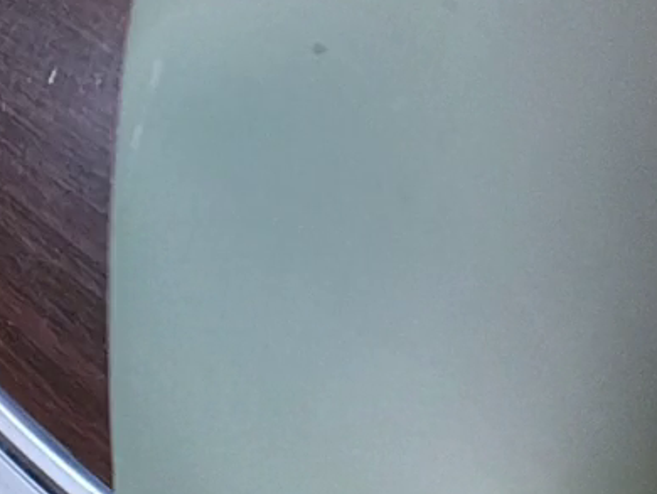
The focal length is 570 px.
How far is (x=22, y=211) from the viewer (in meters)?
0.099

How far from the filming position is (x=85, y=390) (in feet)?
0.348

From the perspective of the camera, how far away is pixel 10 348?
0.111 metres

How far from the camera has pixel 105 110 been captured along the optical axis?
86 millimetres

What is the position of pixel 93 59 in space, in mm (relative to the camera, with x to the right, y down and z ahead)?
(-39, -30, 84)

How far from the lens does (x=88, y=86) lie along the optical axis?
0.283 ft

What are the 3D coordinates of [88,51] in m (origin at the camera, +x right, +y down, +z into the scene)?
(-0.040, -0.032, 0.084)

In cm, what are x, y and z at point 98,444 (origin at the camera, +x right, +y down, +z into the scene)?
(-4.9, 4.1, 11.0)

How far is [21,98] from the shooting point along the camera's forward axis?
0.092 metres

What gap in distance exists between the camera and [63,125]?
0.090m

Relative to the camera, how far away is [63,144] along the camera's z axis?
9.1 cm

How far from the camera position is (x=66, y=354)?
4.14 inches

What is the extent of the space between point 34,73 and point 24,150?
0.014 m
